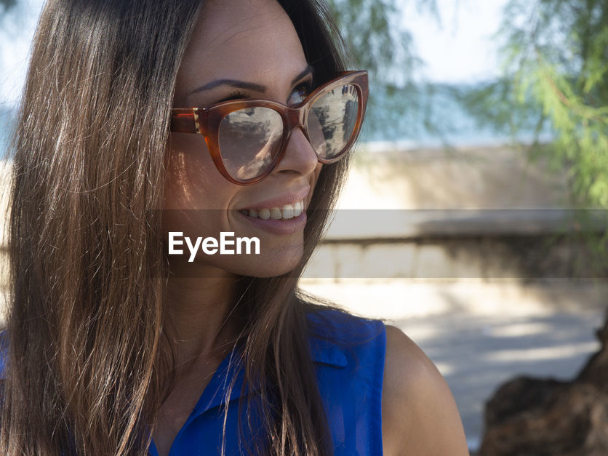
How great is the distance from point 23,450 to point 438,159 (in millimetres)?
4935

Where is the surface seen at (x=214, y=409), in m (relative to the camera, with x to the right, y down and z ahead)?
(-0.12, 0.25, 1.11)

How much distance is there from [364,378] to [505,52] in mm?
1365

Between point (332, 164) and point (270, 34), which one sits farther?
point (332, 164)

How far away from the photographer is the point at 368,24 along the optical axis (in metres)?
2.60

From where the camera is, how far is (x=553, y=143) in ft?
7.23

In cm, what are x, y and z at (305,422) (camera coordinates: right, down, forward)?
(0, 26, 109)

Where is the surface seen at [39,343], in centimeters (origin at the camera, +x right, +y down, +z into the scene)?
(-37, 16, 113)

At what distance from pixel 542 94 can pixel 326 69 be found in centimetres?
102

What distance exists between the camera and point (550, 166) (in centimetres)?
227

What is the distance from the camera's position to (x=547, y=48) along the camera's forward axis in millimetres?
2191

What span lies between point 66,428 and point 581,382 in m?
1.71

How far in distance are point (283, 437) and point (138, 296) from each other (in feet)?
0.89

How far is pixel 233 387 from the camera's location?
3.68ft

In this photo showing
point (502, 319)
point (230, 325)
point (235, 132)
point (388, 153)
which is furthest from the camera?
point (502, 319)

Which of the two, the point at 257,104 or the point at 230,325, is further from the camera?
the point at 230,325

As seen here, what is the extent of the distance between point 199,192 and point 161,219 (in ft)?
0.21

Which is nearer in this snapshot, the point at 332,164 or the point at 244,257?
the point at 244,257

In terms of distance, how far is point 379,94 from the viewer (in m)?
2.80

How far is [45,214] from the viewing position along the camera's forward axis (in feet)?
3.63

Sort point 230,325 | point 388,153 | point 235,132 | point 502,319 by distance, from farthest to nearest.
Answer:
point 502,319
point 388,153
point 230,325
point 235,132

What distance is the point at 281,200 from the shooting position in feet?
3.58

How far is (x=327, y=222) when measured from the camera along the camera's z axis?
50.7 inches
